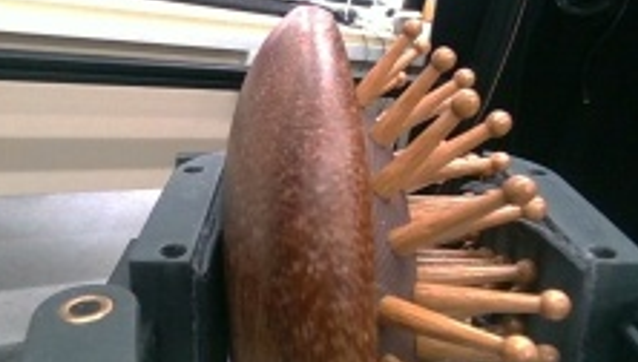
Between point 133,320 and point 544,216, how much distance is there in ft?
0.20

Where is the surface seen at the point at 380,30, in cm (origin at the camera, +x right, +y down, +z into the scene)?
(16.1, -40.0, 165.0)

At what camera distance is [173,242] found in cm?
8.5

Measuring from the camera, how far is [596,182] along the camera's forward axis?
140.5 centimetres

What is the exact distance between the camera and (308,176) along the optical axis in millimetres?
75

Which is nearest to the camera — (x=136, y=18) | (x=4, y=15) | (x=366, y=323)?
(x=366, y=323)

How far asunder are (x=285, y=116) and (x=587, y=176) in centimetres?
147.3

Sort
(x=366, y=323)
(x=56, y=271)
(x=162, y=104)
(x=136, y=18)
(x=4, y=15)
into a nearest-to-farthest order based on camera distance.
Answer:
1. (x=366, y=323)
2. (x=4, y=15)
3. (x=136, y=18)
4. (x=162, y=104)
5. (x=56, y=271)

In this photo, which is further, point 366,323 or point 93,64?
point 93,64

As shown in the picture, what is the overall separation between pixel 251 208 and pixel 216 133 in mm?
1407

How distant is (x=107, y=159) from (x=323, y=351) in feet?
4.50

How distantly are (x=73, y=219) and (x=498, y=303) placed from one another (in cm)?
191.2

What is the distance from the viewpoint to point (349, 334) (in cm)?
7.0

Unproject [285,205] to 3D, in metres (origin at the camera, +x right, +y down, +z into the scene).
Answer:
(-0.004, 0.003, 0.074)

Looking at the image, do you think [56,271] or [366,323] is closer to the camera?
[366,323]

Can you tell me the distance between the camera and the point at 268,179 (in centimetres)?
7.7

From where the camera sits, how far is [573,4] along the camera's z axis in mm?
1345

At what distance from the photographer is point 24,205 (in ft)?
6.09

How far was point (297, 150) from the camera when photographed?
0.08 meters

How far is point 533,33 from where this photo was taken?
135.0cm

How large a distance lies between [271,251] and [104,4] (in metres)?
1.29

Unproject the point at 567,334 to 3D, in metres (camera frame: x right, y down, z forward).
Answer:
(0.034, 0.021, 0.087)

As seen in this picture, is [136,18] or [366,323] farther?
[136,18]
